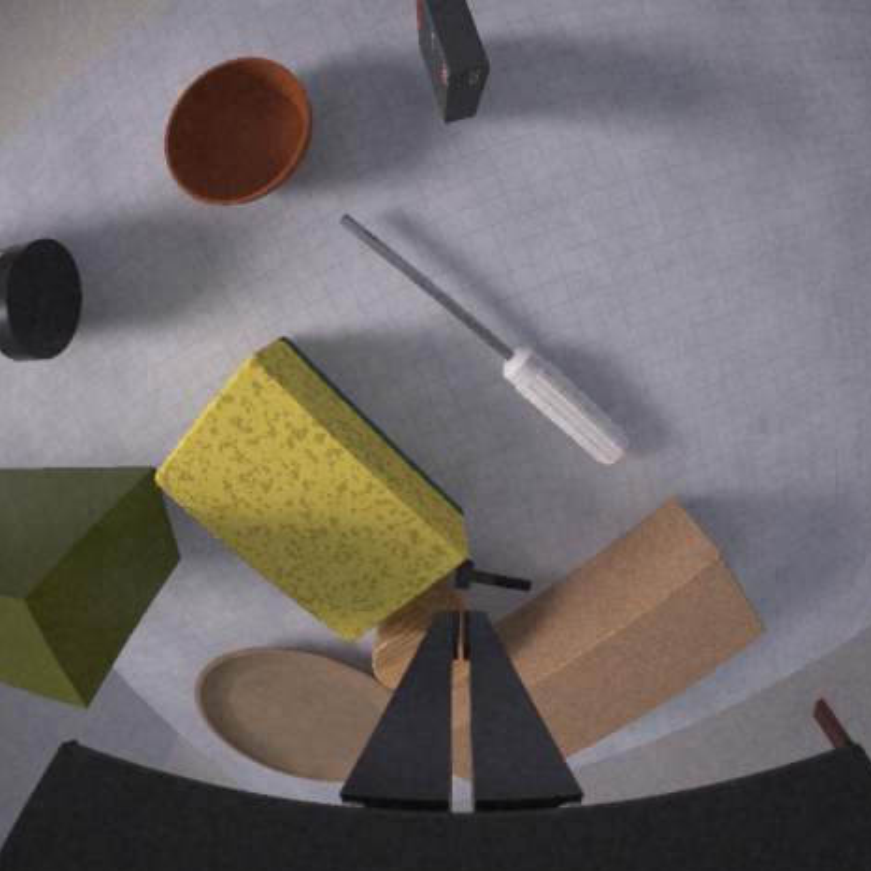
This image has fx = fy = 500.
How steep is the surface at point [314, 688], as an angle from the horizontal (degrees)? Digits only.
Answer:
0
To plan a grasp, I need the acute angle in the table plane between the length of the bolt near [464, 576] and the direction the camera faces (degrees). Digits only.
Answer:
75
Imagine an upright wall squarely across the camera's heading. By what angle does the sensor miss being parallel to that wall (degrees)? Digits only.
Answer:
69
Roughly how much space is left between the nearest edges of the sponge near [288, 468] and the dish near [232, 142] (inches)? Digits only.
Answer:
2.1
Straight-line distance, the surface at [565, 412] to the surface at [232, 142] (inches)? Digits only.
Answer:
6.6
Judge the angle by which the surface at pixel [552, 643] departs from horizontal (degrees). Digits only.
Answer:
90
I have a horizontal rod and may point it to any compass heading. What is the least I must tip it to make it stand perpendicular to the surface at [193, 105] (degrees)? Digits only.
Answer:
11
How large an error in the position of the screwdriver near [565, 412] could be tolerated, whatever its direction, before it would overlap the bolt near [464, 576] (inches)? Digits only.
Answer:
2.7
